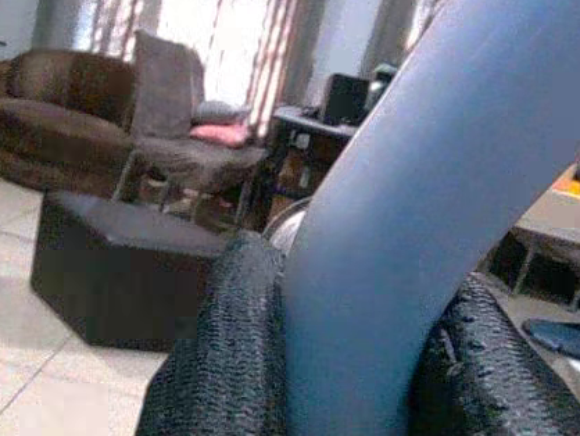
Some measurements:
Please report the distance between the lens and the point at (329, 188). 0.08 m
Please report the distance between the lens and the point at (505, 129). 0.07 m
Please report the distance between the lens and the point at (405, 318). 0.07 m
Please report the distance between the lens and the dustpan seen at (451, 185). 0.07 m
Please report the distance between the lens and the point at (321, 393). 0.07 m
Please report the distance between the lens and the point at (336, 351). 0.07 m
